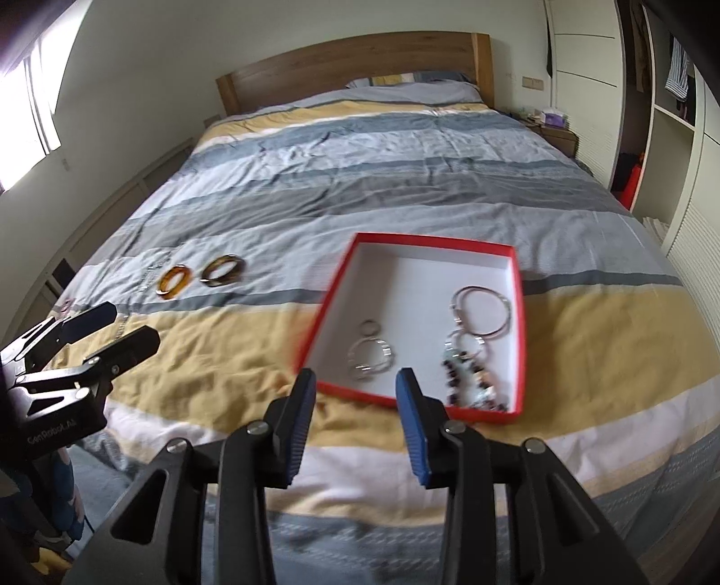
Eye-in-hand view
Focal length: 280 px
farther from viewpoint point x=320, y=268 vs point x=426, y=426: point x=320, y=268
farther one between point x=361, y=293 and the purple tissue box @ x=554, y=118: purple tissue box @ x=554, y=118
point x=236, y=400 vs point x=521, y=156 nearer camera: point x=236, y=400
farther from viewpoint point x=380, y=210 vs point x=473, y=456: point x=380, y=210
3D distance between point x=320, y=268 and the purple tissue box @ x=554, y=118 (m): 1.860
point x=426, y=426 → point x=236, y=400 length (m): 0.245
